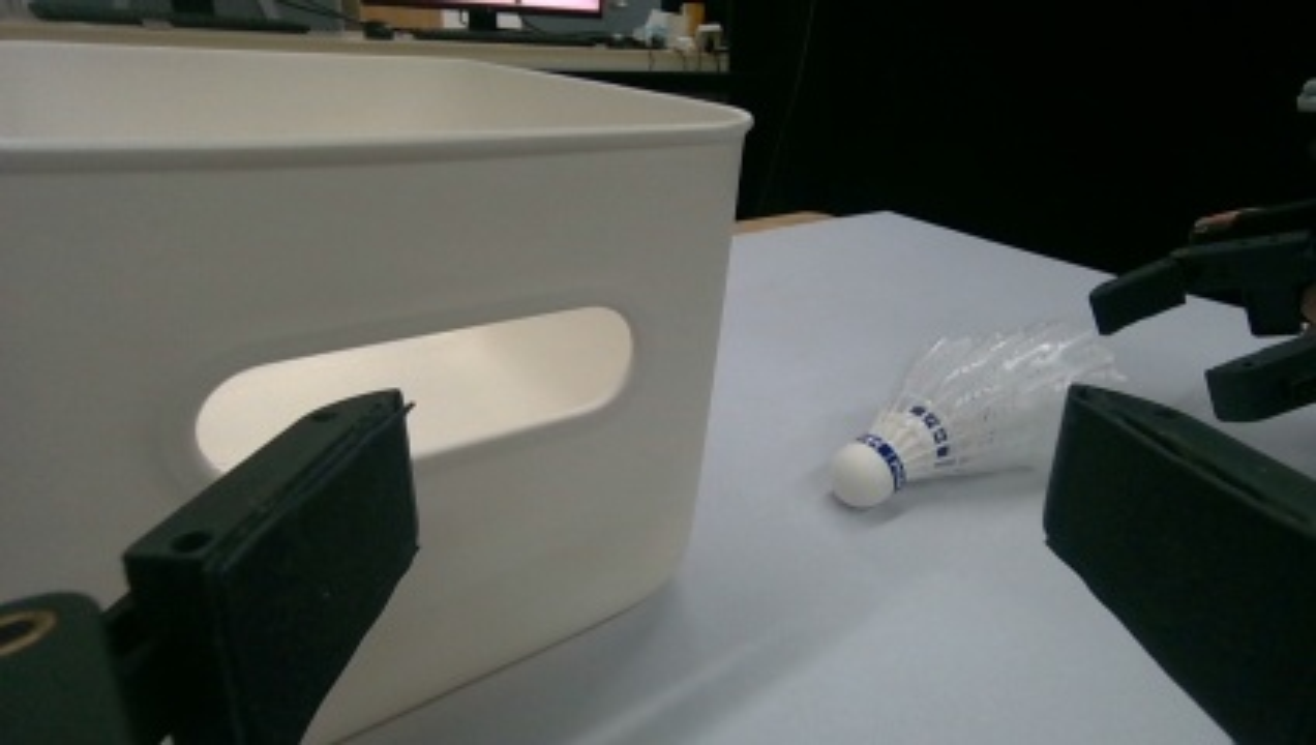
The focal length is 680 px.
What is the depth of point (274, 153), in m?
0.101
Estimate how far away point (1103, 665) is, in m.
0.205
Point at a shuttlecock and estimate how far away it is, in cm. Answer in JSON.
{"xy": [969, 417], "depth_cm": 28.0}
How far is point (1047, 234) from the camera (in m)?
1.050
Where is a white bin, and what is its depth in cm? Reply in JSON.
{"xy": [277, 209], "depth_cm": 10.5}
